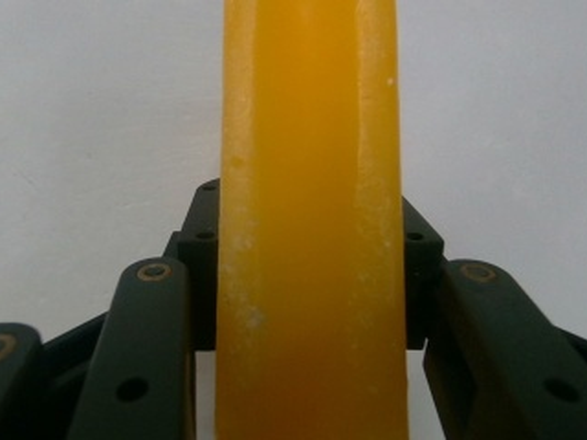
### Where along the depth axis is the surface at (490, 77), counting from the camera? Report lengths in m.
about 0.151 m

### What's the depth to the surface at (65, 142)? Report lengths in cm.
about 12.5 cm

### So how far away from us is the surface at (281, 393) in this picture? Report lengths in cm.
about 6.9 cm

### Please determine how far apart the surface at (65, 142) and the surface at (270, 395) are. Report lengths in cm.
about 10.6 cm

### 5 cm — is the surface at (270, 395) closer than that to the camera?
no

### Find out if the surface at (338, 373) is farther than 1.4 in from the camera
yes

